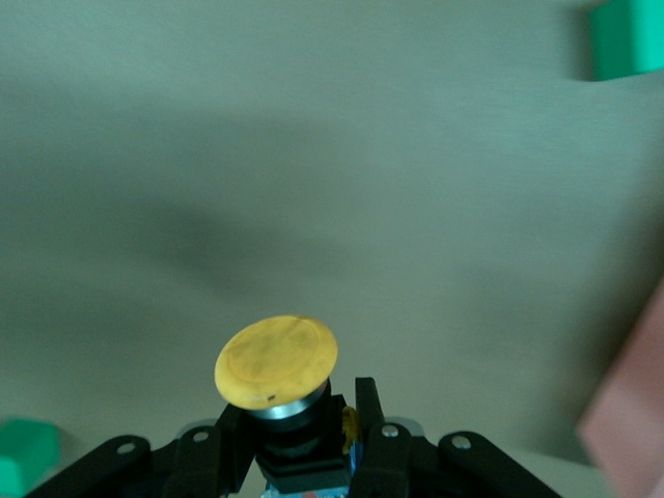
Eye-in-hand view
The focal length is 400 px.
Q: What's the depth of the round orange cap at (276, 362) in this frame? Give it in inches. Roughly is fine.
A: 5 in
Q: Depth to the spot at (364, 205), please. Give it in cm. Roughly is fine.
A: 33 cm
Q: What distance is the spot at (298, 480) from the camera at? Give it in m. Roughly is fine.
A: 0.13 m
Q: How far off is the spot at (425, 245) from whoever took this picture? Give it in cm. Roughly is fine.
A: 34 cm
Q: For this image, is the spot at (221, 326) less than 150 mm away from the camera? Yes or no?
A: no
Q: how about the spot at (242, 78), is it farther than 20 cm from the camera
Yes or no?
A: yes
